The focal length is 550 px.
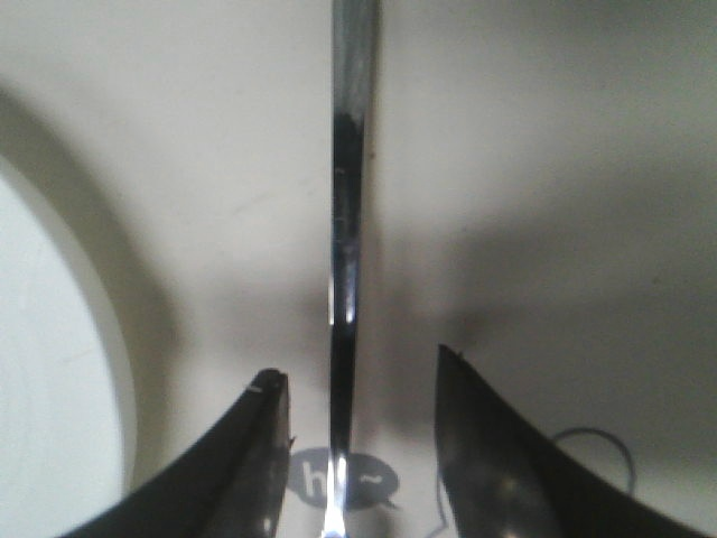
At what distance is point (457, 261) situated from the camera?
5.21 inches

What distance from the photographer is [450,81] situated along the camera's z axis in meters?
0.125

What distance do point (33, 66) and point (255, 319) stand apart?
85 mm

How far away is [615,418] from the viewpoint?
133 millimetres

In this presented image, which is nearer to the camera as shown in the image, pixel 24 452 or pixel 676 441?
pixel 676 441

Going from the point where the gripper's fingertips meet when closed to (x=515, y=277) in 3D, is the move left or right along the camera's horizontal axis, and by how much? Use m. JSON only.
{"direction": "right", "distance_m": 0.035}

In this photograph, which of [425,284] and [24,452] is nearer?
[425,284]

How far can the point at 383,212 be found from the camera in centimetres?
13.3

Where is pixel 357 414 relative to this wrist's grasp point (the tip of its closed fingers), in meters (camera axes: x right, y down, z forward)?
(-0.002, 0.009, 0.027)

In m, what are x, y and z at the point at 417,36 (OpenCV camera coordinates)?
(0.014, -0.049, 0.125)

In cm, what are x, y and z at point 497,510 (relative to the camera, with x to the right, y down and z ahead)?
(2.0, 3.5, 7.7)

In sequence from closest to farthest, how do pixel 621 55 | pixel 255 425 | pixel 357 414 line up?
pixel 255 425
pixel 621 55
pixel 357 414

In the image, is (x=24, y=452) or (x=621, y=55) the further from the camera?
(x=24, y=452)

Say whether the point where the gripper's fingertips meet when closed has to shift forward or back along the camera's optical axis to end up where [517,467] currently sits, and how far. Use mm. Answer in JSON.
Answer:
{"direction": "back", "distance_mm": 41}

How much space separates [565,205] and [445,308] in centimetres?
3.7

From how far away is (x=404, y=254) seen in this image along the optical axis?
0.134 meters

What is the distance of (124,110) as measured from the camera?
0.139 metres

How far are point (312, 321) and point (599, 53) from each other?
0.296 ft

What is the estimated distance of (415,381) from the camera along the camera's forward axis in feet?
0.458

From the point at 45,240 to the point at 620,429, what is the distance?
0.487 feet

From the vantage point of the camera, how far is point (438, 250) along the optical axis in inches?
5.23

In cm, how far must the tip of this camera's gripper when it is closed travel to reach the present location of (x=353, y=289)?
3.2

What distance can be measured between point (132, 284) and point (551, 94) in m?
0.113

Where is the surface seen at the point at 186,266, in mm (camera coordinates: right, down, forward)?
(-44, 3, 144)

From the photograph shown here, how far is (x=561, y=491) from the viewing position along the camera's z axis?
0.069 metres

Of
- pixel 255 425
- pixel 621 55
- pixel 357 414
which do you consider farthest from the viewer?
pixel 357 414
